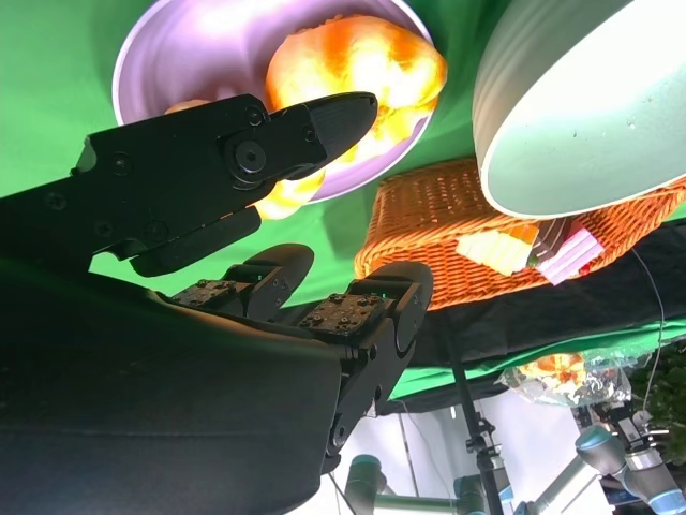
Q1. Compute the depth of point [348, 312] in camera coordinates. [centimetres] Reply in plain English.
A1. Along the camera's viewing axis, point [348, 312] is 10.4 centimetres out.

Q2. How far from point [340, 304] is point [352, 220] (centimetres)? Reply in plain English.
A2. The 3D distance between point [352, 220] and point [340, 304] comes to 32.8 centimetres.

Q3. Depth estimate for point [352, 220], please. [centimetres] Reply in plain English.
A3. Point [352, 220] appears at a camera distance of 43.3 centimetres.

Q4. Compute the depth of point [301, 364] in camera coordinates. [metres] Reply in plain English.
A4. Point [301, 364] has a depth from the camera of 0.069 metres.

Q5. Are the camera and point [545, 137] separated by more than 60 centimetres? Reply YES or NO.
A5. NO

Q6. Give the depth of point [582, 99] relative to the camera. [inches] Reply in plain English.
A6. Point [582, 99] is at a depth of 12.0 inches.

